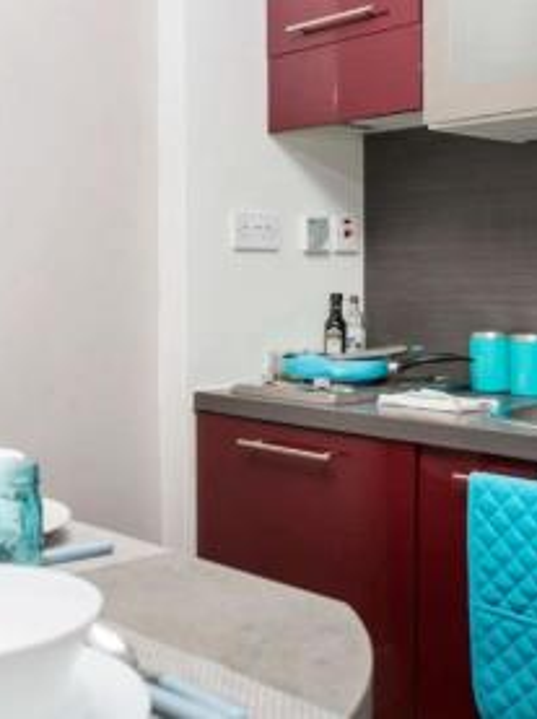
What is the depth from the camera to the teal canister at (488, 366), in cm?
240.2
